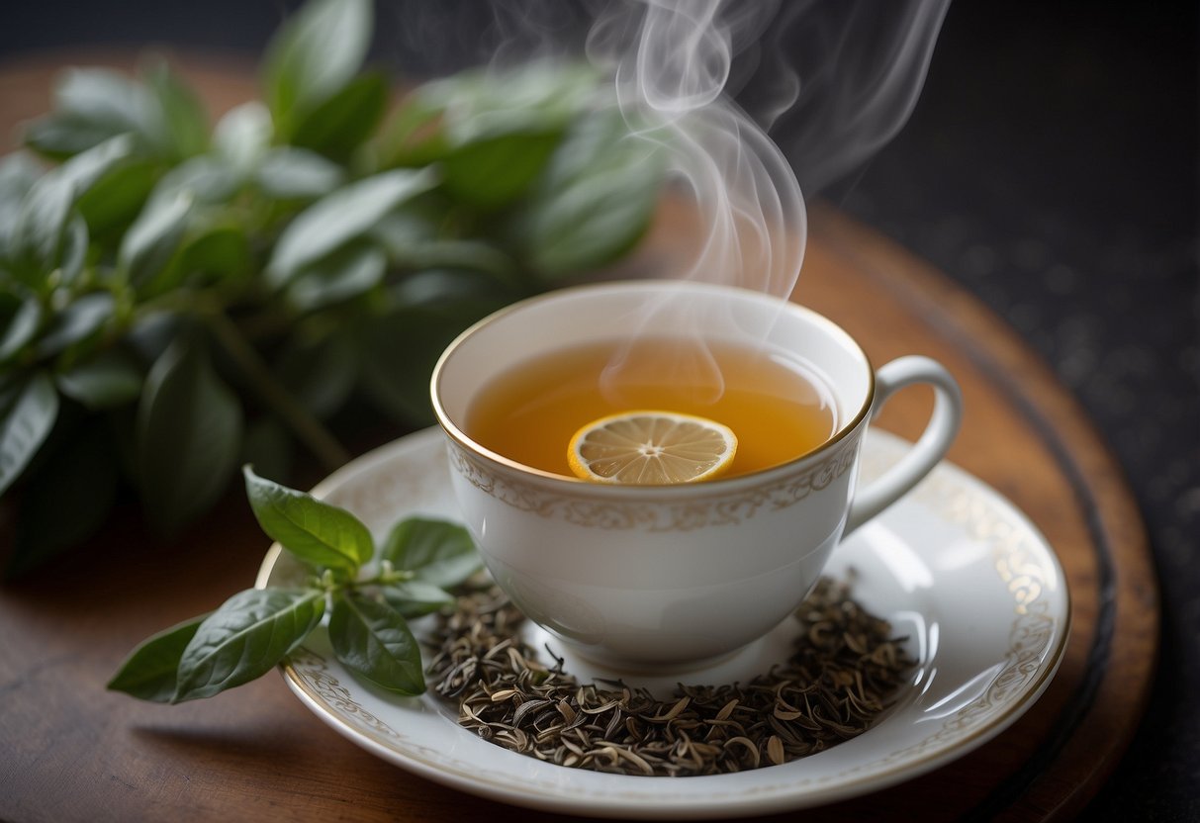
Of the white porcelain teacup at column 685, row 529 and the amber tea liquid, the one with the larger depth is the amber tea liquid.
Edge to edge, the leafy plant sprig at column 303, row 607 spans 4.9 centimeters.
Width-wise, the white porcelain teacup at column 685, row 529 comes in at 9.9 centimeters.
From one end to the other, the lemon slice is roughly 3.8 centimeters.
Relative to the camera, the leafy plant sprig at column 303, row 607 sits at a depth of 37.0 centimeters.
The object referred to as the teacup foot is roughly 5.3 centimeters long.
